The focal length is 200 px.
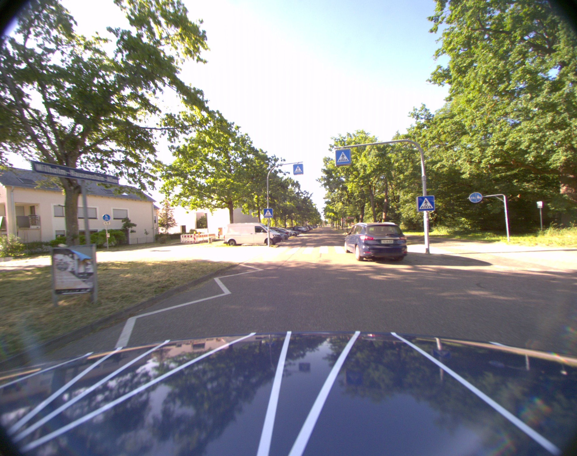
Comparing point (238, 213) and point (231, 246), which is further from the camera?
point (238, 213)

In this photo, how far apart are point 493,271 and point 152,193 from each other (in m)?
13.5

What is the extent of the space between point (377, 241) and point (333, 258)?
355cm

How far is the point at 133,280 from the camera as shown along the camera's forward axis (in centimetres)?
632

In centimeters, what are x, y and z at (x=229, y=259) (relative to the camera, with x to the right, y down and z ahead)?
(-344, 165, 1158)

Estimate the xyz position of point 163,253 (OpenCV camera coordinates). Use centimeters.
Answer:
(-948, 177, 1518)

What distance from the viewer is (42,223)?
72.5 feet

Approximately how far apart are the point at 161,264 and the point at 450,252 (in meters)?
14.8

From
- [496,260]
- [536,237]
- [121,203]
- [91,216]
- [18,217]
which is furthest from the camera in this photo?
[121,203]

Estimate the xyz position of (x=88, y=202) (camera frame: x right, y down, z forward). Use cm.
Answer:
(-2563, -353, 2586)

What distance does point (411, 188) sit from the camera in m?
21.3

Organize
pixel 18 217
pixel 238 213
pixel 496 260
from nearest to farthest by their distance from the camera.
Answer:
pixel 496 260 < pixel 18 217 < pixel 238 213

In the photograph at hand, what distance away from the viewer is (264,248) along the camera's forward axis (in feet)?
53.1

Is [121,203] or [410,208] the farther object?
[121,203]

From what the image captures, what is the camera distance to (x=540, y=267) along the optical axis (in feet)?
23.0

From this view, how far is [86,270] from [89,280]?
204 millimetres

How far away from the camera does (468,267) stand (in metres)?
7.79

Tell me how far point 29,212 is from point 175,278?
1211 inches

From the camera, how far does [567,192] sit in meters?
15.2

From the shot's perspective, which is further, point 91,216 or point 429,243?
point 91,216

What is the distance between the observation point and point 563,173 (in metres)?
15.4

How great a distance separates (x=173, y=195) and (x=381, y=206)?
36924 mm

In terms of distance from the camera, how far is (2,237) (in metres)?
21.2
